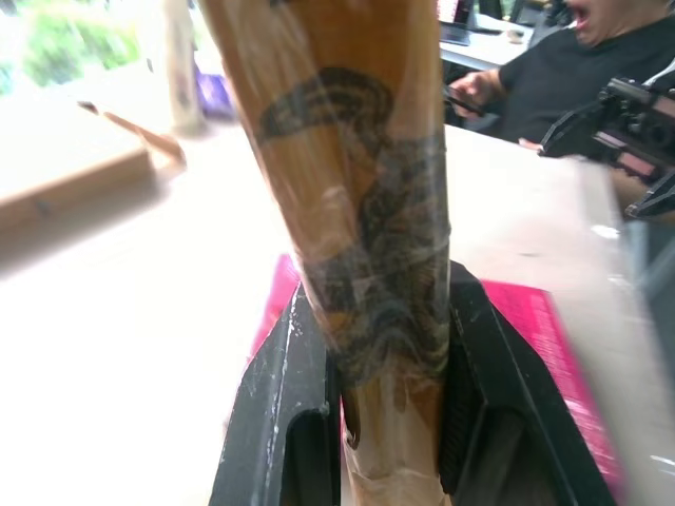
In terms of distance to the camera, which is greater: the spot at pixel (436, 333) or the person at (592, 63)? Answer in a sentence.
Answer:
The more distant is the person at (592, 63).
In terms of distance to the camera, which is greater: the spot at pixel (102, 255) or the spot at pixel (466, 464)? Answer in a sentence.
Answer:
The more distant is the spot at pixel (102, 255).
In terms of distance to the camera, which is greater: the spot at pixel (401, 422) or the spot at pixel (604, 255)? Answer in a sentence.
Answer:
The more distant is the spot at pixel (604, 255).
I'd like the distance from the camera to the spot at pixel (438, 393). (in meters) Answer in a sentence.
Answer:
It's 0.064 meters away.
The spot at pixel (393, 426) — depth in meters? Tell me briefly.
Answer:
Approximately 0.068 meters.
